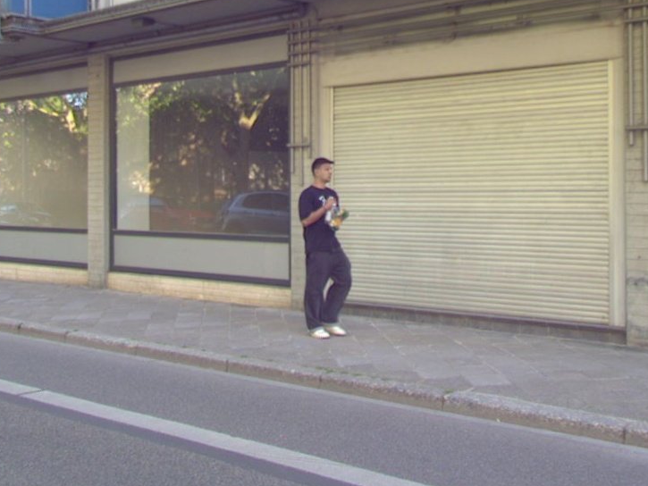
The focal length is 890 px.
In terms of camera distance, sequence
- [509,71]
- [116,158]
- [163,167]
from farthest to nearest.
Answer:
[163,167], [116,158], [509,71]

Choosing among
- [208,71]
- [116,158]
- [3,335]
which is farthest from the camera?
[116,158]

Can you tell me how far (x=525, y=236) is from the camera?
29.2 ft

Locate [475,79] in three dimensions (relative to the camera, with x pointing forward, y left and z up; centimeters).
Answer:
(918, -155, 165)

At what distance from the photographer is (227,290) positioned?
11.5m

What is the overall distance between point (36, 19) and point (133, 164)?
2496mm

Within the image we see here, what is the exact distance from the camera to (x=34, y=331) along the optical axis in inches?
395

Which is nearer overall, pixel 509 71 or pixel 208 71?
pixel 509 71

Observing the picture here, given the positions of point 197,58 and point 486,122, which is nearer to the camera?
point 486,122

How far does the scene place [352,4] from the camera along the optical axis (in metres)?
9.97

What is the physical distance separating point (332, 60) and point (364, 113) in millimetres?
756

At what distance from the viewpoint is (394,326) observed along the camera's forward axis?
9.55 meters

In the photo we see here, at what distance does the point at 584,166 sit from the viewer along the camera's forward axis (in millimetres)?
8550

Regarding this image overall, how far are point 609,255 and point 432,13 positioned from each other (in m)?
3.04

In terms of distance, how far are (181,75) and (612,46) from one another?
5.89m

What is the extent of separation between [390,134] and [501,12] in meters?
1.80

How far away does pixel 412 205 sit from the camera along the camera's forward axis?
9743 mm

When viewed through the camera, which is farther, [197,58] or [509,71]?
[197,58]

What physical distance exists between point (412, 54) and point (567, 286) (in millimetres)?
2900

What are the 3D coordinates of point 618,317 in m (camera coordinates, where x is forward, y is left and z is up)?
(8.38, -2.69, -0.65)

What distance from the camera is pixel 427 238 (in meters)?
9.61

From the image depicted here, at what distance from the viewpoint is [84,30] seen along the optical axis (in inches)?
460

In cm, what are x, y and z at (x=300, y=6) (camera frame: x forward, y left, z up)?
(1027, 27, 269)
